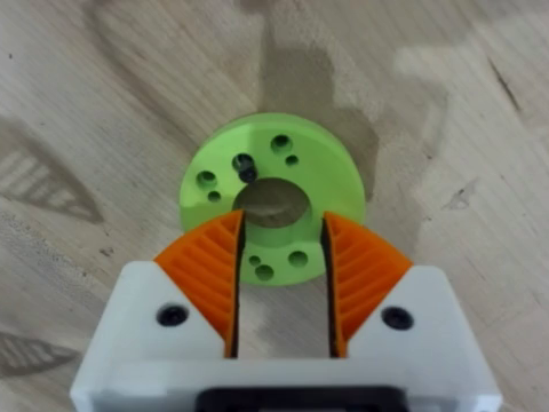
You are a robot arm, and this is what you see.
How far away from the viewer does the disc @ (273, 196) sit? A rough figure will do.
216 millimetres
how far away is the spot at (279, 93) from the camera in this shot
A rough figure will do.
192 millimetres
Would you say the spot at (423, 215) sits under 500 millimetres away from the camera? (Y/N)
Y
Give me the depth of the spot at (405, 94). A rough figure will do.
192 millimetres
Distance of the spot at (490, 355) from the lens? A rough figure will do.
267 millimetres
